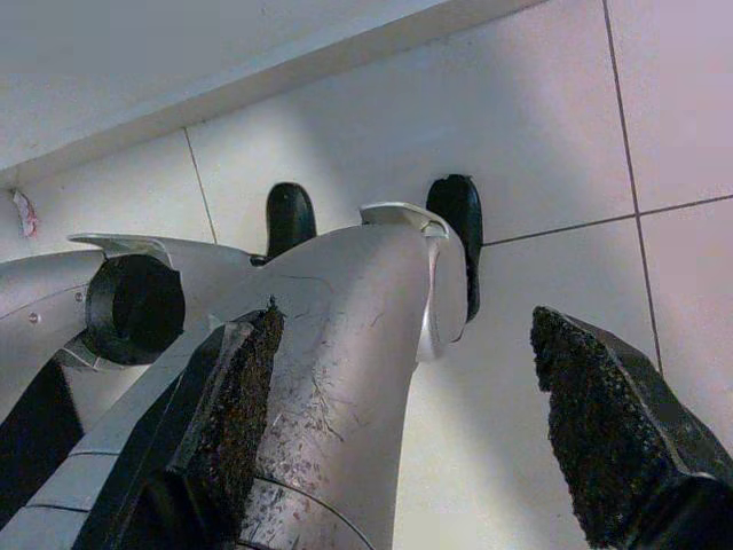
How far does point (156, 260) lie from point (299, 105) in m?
0.37

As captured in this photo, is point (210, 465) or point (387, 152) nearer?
point (210, 465)

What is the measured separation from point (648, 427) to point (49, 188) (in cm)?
94.3

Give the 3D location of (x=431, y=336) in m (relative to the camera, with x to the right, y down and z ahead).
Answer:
(0.041, 0.044, 0.302)

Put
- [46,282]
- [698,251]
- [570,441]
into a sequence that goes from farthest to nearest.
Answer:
[698,251] → [46,282] → [570,441]

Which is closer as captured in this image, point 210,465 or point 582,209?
point 210,465

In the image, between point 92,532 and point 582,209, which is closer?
point 92,532

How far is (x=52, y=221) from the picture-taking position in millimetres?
801

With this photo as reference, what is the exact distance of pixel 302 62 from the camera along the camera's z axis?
1.881 feet

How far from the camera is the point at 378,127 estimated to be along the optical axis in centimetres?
61.7

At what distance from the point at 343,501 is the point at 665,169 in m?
0.59

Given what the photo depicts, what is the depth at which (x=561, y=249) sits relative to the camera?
0.62 meters

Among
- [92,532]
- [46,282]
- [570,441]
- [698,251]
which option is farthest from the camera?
[698,251]

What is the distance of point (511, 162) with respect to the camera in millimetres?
587

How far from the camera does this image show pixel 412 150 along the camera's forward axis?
2.009 feet

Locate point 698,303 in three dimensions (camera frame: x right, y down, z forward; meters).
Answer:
(0.415, 0.043, 0.579)

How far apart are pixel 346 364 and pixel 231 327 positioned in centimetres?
5.2

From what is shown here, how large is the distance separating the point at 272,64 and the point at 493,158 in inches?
11.77

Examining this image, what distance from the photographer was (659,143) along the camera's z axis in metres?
0.54

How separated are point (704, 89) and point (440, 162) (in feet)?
1.01

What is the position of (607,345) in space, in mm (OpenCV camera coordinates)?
(45, 14, 87)

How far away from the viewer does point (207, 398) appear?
7.7 centimetres

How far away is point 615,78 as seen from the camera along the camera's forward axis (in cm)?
55.3
